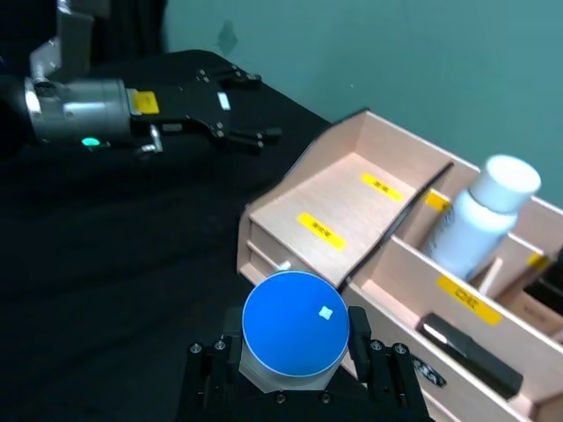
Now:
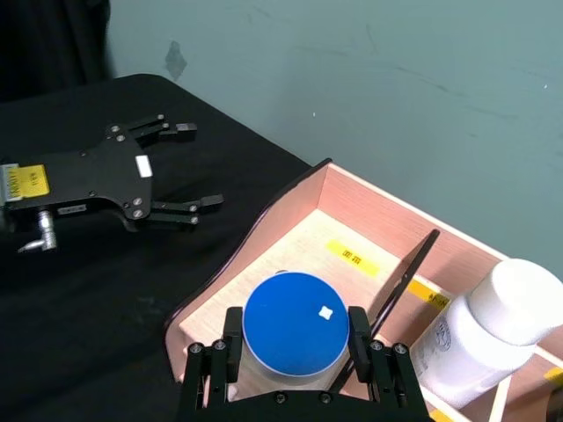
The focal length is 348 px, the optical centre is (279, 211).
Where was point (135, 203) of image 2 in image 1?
[218, 126]
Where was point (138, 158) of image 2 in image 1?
[220, 94]
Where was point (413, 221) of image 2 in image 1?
[432, 157]
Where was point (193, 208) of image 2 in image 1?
[259, 136]
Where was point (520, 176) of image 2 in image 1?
[528, 136]
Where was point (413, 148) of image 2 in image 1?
[437, 114]
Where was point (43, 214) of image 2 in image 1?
[153, 126]
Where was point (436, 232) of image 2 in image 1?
[451, 165]
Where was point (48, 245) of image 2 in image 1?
[158, 149]
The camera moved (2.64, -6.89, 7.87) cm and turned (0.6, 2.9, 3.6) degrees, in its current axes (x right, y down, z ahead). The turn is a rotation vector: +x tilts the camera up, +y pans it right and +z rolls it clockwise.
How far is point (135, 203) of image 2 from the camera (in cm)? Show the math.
Match in image 1: (218, 126)
Lens distortion: small
With the camera's turn undone = (218, 126) rotated by (-0.6, -2.9, -3.6) degrees = (195, 134)
Shift in y = 134 - 203 = -69 px
Pixels from centre = 134 - 211 = -77 px
Depth = (focal length × move down - pixels from centre × move ahead) / shift = (348 × (-6.89) - (-77) × 7.87) / (-69) = (-2397.72 - (-605.99)) / (-69) = -1791.73 / (-69) = 26.0 cm
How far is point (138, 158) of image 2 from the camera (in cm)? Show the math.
Match in image 1: (220, 94)
Lens distortion: small
With the camera's turn undone = (220, 94) rotated by (-0.6, -2.9, -3.6) degrees = (195, 101)
Shift in x = 195 - 138 = 57 px
Pixels from centre = 195 - 279 = -84 px
Depth = (focal length × move right - pixels from centre × move ahead) / shift = (348 × 2.64 - (-84) × 7.87) / 57 = (918.72 - (-661.08)) / 57 = 1579.8 / 57 = 27.7 cm
